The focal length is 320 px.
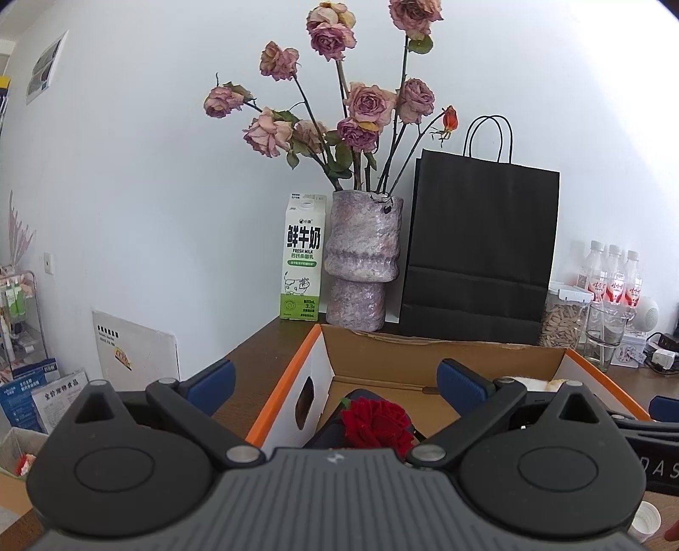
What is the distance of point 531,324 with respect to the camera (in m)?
0.47

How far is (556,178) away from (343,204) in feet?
1.22

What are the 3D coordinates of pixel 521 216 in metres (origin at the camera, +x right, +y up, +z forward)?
(0.303, 0.110, 0.450)

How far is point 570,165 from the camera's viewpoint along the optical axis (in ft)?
1.62

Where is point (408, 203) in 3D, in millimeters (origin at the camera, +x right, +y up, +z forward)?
(136, 151, 576)

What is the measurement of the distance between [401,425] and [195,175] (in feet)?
2.36

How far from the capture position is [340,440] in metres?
0.20

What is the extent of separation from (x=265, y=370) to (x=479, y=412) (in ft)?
1.13

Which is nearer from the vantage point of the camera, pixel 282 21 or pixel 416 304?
pixel 416 304

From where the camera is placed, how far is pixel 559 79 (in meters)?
0.46

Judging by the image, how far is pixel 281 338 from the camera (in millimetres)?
493

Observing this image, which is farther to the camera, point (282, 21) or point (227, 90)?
point (282, 21)

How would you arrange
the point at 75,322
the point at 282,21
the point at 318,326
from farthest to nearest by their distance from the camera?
1. the point at 75,322
2. the point at 282,21
3. the point at 318,326

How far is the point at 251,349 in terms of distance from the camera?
44.0 centimetres

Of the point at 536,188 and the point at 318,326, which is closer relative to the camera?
the point at 318,326

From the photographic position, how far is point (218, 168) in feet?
2.19

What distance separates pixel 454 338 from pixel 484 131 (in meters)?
0.40

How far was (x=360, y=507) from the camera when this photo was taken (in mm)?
44

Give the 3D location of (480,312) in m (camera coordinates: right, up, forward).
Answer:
(0.240, -0.048, 0.491)

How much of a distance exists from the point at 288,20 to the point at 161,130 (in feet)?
1.42

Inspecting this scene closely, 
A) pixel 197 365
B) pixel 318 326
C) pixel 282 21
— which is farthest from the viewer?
pixel 197 365

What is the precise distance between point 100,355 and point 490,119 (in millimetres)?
1350

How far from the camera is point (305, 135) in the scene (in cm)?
51.2
